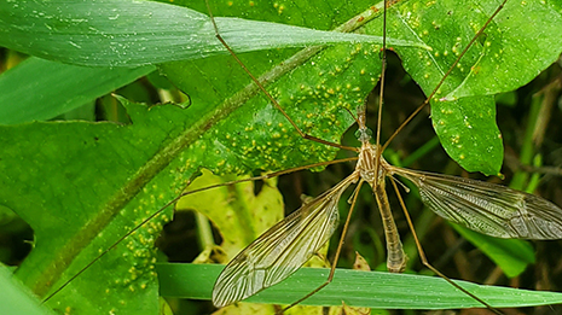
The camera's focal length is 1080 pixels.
<question>The broad green leaf blade @ (357, 290) — depth in centimetres? No need to be exact.</question>
<answer>11 centimeters</answer>
<question>please estimate depth for the crane fly
(in centimetres) No need to be exact.</question>
<answer>12 centimeters</answer>
<question>30 centimeters: is the spot at pixel (440, 13) farther than that from the camera?</question>
<answer>No</answer>
<question>What distance separates the spot at pixel (138, 135) from the camera in centimetres? No need to be exact.</question>
<answer>11 centimeters</answer>
<question>What depth does the camera see the spot at pixel (262, 310) at in centimetres? No need to be exact.</question>
<answer>11 centimeters</answer>
<question>Say the depth of the spot at pixel (274, 273). (in centimetres) No need to be exact.</question>
<answer>11 centimeters</answer>
<question>Can you estimate how far the crane fly @ (375, 171) is from the spot at pixel (274, 273) in centimetres? No need to be exact.</question>
<answer>2 centimeters</answer>
